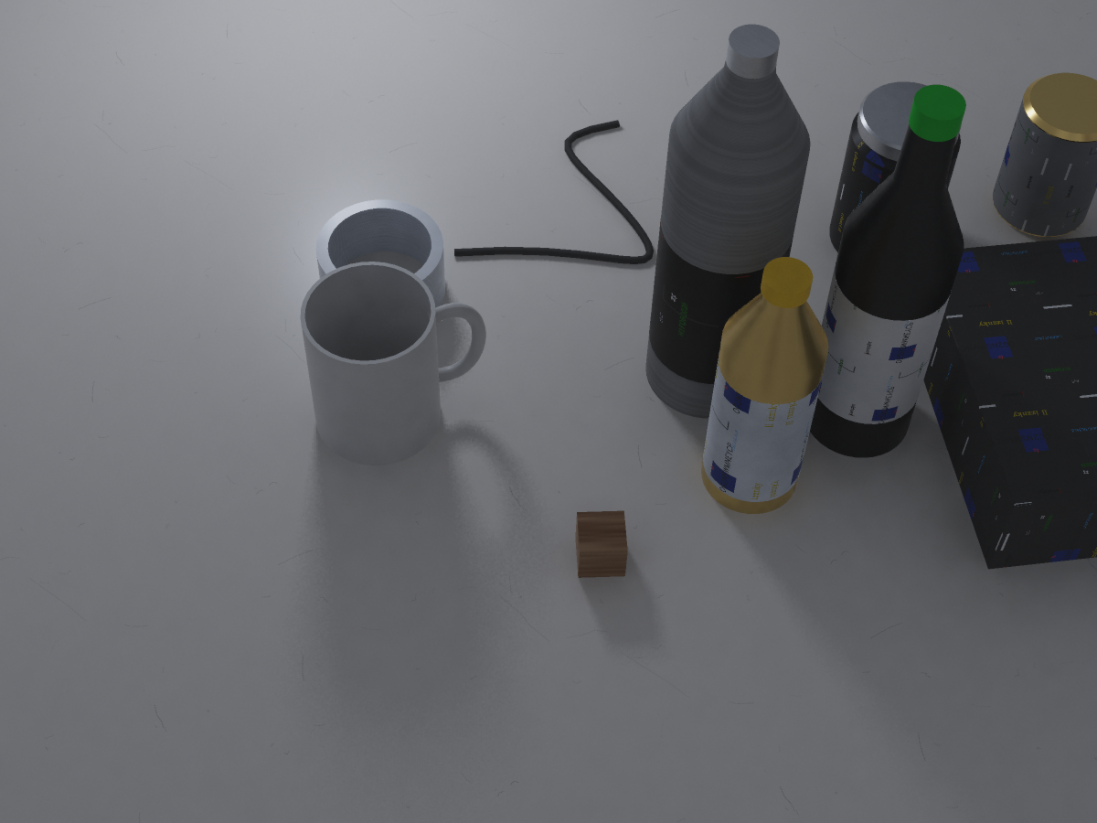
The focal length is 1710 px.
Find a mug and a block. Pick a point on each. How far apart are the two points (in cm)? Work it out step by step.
Mug: at (388, 390), depth ≈ 113.1 cm
Block: at (601, 544), depth ≈ 112.3 cm
Gap across the image ≈ 17.3 cm
Depth gap = 113.1 - 112.3 = 0.8 cm
Total distance = √(gap across the image² + depth gap²) = √(17.3² + 0.8²) = 17.3 cm
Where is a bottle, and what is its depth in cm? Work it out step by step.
Location: (722, 214)
Opposite edges: (661, 213), (794, 228)
Size in pixels = √((794 - 661)² + (228 - 213)²) = 134 px
True size ≈ 8.5 cm
Distance from the camera = focal length × true size / size in pixels = 1710 × 8.5 / 134 = 108.5 cm
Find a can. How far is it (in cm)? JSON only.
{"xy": [1050, 157], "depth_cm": 127.2}
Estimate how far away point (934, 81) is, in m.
1.45
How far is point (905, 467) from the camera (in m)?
1.20
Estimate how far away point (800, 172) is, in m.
1.06
